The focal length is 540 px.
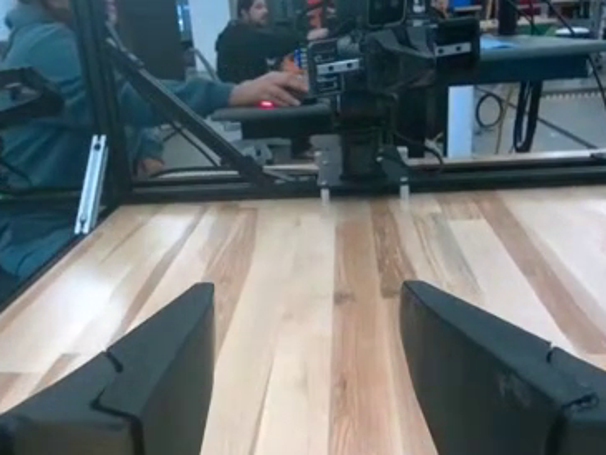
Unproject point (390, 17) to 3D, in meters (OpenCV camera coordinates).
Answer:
(0.093, -0.225, 0.577)

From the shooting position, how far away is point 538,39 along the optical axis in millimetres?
1161

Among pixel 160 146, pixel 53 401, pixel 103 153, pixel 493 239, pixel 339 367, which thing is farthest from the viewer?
pixel 160 146

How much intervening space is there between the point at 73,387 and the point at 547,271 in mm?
515

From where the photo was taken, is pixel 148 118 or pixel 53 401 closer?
pixel 53 401

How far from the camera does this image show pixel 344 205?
2.339 feet

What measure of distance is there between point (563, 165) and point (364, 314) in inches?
18.16

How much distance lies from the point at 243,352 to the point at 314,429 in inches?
3.88

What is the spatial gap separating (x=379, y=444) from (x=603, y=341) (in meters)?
0.196

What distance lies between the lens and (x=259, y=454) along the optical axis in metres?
0.320

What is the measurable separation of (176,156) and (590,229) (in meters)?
0.599

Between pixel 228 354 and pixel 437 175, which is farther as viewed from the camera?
pixel 437 175

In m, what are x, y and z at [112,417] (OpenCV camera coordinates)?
(-0.020, 0.020, 0.056)

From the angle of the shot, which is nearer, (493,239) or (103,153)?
(493,239)

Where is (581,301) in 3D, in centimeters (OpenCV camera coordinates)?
(22.6, 6.0, 46.1)

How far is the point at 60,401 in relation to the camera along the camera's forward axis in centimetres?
5.9

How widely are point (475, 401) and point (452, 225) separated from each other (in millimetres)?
570

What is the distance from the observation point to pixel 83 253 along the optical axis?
2.011 feet

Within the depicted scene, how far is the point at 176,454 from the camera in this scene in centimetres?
7.4

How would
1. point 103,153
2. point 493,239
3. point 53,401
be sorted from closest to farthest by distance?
point 53,401, point 493,239, point 103,153

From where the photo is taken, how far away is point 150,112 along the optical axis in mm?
796

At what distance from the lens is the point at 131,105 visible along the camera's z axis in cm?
77.6

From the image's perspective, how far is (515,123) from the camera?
1429 mm
